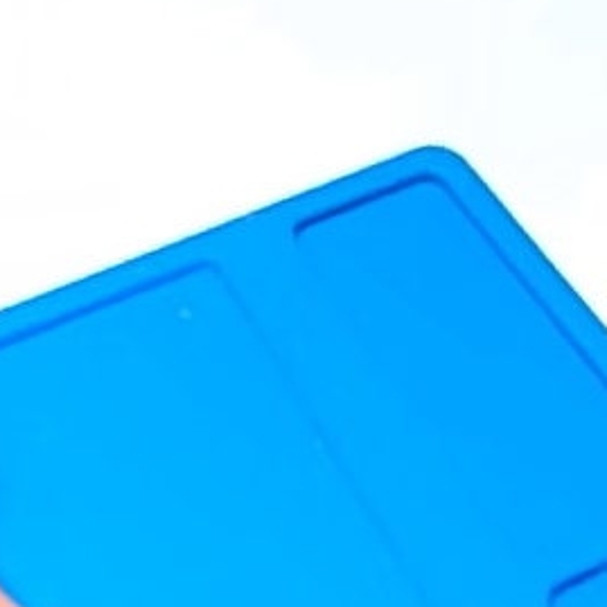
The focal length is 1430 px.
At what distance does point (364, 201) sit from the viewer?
0.215 meters

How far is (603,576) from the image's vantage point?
17.9 centimetres

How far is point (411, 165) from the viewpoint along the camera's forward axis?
0.216 m

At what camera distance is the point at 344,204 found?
215mm

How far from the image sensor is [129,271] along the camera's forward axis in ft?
0.672

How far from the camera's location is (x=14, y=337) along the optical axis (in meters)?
0.200

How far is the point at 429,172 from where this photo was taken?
21.6cm
